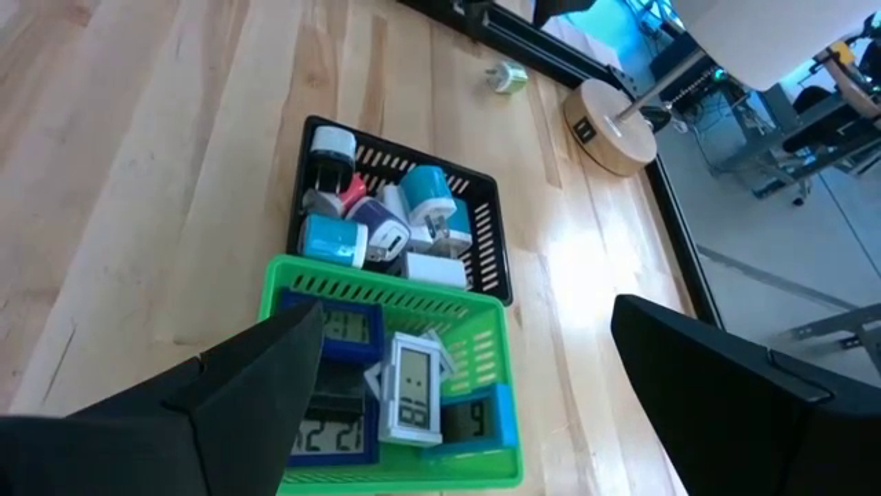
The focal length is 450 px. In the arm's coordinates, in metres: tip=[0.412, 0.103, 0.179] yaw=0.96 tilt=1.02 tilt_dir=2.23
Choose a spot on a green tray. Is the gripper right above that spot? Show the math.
Green tray: pixel (485, 361)
Where the gripper would land: (311, 443)
Gap right in the picture ≈ 0.098 m
Gap up in the picture ≈ 0.054 m
Picture right, in the arm's axes = (cos(yaw), sin(yaw)) = (cos(0.96), sin(0.96)) = (0.574, 0.819)
Picture up, in the arm's axes = (-sin(yaw), cos(yaw)) = (-0.819, 0.574)
Move = gap right · picture right + gap up · picture up = 0.098 · (0.574, 0.819) + 0.054 · (-0.819, 0.574) = (0.012, 0.111) m
Goal = tip + move = (0.412, 0.103) + (0.012, 0.111) = (0.424, 0.214) m
Distance to move = √(0.012² + 0.111²) = 0.112 m
Lined up (within 0.02 m)? 0.112 ≥ 0.02, so no
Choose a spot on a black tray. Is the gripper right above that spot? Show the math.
Black tray: pixel (485, 237)
Where the gripper would land: (311, 443)
Gap right in the picture ≈ 0.102 m
Gap up in the picture ≈ 0.152 m
Picture right, in the arm's axes = (cos(yaw), sin(yaw)) = (cos(0.96), sin(0.96)) = (0.574, 0.819)
Picture up, in the arm's axes = (-sin(yaw), cos(yaw)) = (-0.819, 0.574)
Move = gap right · picture right + gap up · picture up = 0.102 · (0.574, 0.819) + 0.152 · (-0.819, 0.574) = (-0.066, 0.171) m
Goal = tip + move = (0.412, 0.103) + (-0.066, 0.171) = (0.346, 0.274) m
Distance to move = √((-0.066)² + 0.171²) = 0.183 m
Lined up (within 0.02 m)? 0.183 ≥ 0.02, so no
